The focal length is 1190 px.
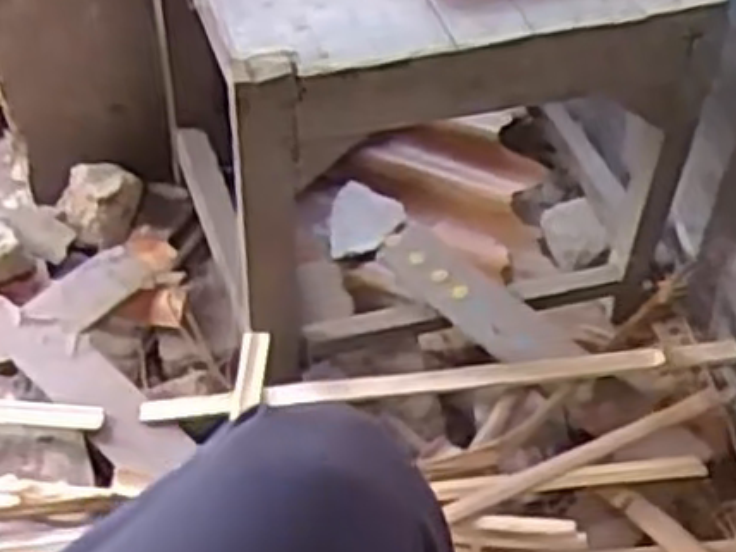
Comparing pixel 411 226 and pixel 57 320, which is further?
pixel 411 226

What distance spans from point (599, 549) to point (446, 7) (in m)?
0.48

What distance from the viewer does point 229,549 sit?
0.48 metres

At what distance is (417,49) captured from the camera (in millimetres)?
914

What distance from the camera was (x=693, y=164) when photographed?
3.938 ft

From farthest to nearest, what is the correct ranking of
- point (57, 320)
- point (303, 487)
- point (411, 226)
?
point (411, 226) → point (57, 320) → point (303, 487)

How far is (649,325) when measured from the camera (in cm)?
118.0

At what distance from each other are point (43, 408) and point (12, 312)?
0.13 m

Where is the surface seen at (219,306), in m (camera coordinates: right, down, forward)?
(-0.153, 0.031, 1.236)

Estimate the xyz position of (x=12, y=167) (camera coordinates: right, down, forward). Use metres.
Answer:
(-0.420, -0.129, 1.415)

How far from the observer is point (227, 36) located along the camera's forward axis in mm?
954

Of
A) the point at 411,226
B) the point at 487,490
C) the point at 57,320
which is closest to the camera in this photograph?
the point at 487,490

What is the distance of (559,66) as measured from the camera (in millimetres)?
938

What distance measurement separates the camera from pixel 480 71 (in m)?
0.93

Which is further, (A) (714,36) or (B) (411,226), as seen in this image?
(B) (411,226)

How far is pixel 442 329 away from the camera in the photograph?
1.24 metres

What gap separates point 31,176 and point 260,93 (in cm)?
59.8

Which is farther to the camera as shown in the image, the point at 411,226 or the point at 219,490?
the point at 411,226

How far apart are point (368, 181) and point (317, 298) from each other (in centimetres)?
23.1

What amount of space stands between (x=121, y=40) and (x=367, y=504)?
94.3 centimetres

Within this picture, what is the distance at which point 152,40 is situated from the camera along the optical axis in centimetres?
130.8

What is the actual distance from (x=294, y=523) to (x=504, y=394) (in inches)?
27.19

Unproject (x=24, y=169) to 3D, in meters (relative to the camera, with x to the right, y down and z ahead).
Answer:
(-0.407, -0.127, 1.418)
